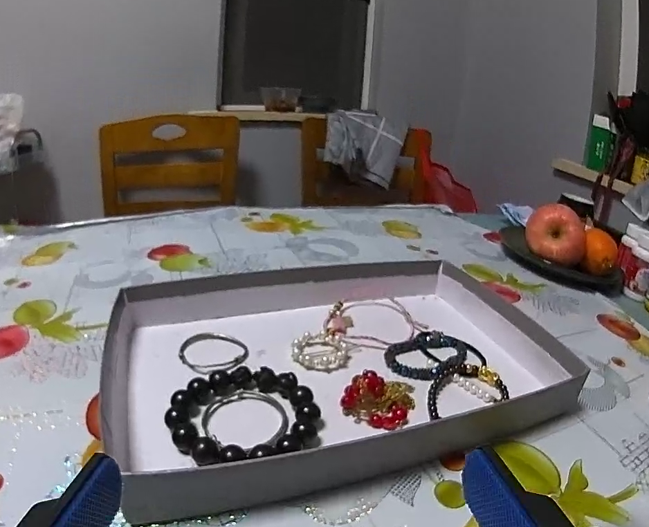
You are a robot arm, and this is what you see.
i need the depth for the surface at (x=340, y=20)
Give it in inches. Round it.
54
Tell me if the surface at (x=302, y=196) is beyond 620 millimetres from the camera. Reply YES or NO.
YES
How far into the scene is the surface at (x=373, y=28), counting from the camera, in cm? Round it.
137
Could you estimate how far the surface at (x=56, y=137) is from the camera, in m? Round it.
1.11
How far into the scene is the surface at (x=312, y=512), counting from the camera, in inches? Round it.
7
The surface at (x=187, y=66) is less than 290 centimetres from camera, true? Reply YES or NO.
YES
